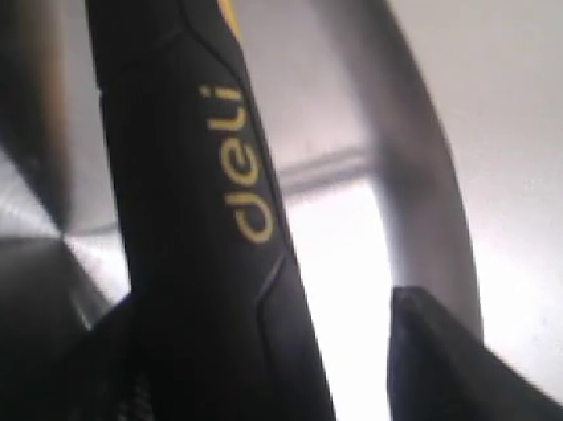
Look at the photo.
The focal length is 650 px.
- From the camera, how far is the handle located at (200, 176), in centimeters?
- 9.6 centimetres
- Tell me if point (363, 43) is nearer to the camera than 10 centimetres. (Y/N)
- N
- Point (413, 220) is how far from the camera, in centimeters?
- 20.8 centimetres
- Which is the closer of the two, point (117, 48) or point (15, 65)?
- point (117, 48)
